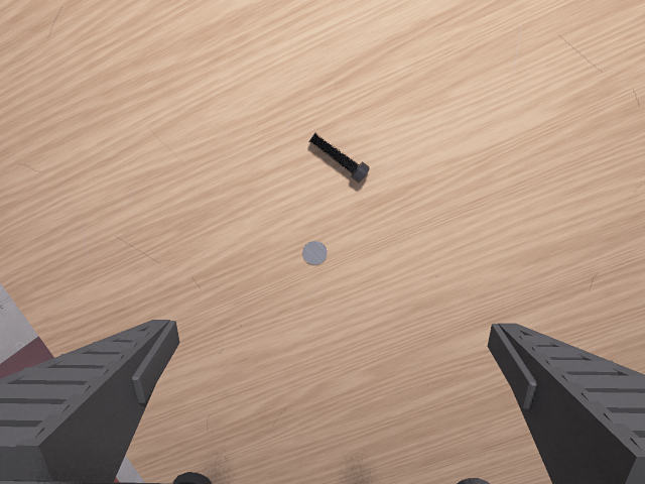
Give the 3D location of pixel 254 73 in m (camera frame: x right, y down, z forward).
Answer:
(-0.051, -0.126, 0.289)

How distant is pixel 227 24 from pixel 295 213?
14.7cm

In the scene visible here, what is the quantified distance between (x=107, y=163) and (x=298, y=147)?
6.09 inches

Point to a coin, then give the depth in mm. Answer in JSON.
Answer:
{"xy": [314, 252], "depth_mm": 327}

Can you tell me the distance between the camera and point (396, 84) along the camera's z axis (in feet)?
0.949

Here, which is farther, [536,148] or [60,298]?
[60,298]

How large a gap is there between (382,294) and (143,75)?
25.8cm

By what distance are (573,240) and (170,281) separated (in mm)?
344

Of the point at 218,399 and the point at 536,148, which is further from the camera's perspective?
the point at 218,399

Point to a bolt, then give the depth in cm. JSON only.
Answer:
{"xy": [342, 158], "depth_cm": 29.4}

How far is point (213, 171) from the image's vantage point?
31.1 cm

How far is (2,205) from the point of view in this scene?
0.322 meters

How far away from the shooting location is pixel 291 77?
289mm

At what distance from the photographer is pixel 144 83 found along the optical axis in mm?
292

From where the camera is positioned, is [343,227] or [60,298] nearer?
[343,227]

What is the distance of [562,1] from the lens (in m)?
0.272

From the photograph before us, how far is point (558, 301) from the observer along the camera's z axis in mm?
338

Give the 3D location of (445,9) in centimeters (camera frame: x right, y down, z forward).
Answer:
(8.8, -16.5, 27.4)

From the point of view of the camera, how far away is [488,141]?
30.0 cm
